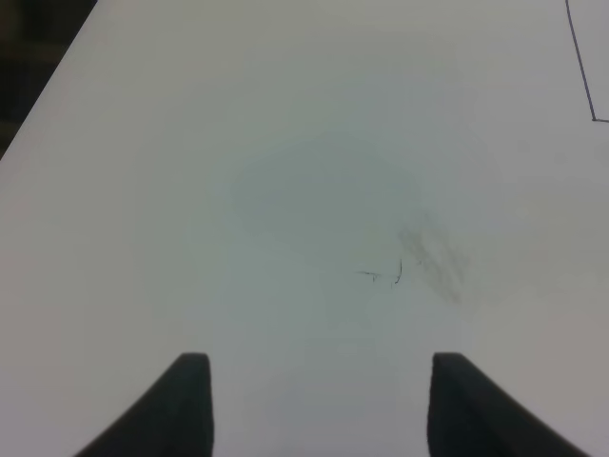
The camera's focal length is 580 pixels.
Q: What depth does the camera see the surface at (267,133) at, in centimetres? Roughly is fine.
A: 46 centimetres
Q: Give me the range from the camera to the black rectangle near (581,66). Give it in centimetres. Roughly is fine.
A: 52 centimetres
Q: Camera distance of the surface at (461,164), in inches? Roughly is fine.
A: 18 inches
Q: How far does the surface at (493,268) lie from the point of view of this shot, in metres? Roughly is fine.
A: 0.40 metres
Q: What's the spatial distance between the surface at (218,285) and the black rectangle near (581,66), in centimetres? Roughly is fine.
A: 38 centimetres
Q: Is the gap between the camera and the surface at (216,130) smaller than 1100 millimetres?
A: yes
